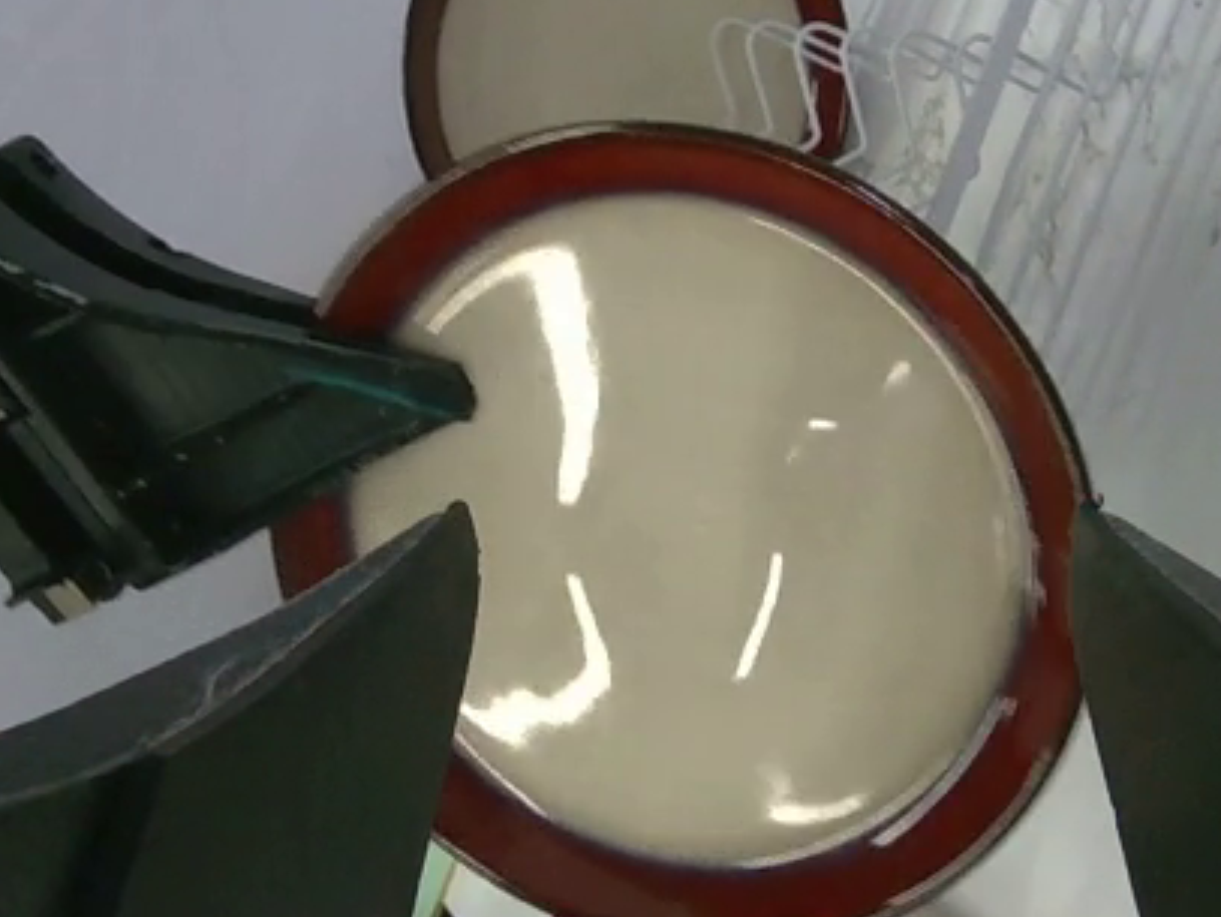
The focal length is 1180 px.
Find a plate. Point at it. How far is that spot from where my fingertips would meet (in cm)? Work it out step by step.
Where the fingertips would meet: at (770, 540), depth ≈ 14.9 cm
Plate: at (768, 476), depth ≈ 27.2 cm
Ahead = object depth - fingertip depth = 27.2 - 14.9 = 12.3 cm
Right of the fingertips ≈ -0.2 cm
Down from the fingertips ≈ 0.3 cm
Total distance = sqrt(ahead^2 + right^2 + down^2) = sqrt(12.3^2 + (-0.2)^2 + 0.3^2) = 12.3 cm
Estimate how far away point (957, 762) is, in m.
0.266
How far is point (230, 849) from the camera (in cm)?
8.3
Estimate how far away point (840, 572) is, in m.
0.270
